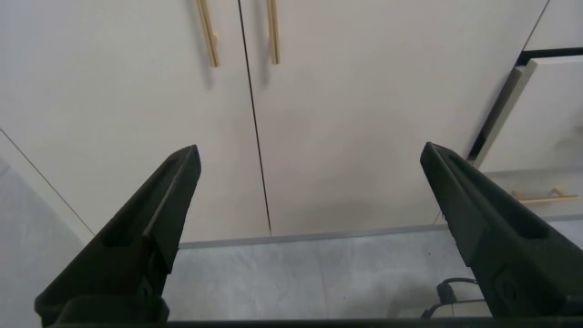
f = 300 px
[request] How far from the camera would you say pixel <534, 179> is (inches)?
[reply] 25.0 inches
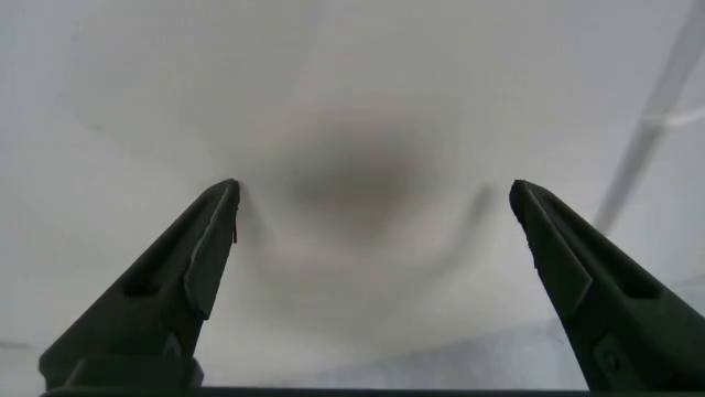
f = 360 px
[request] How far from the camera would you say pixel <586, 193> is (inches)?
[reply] 7.3 inches
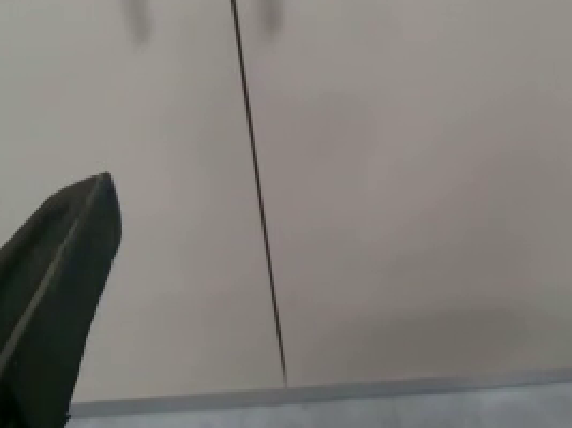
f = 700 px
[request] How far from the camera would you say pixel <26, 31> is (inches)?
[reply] 18.0 inches
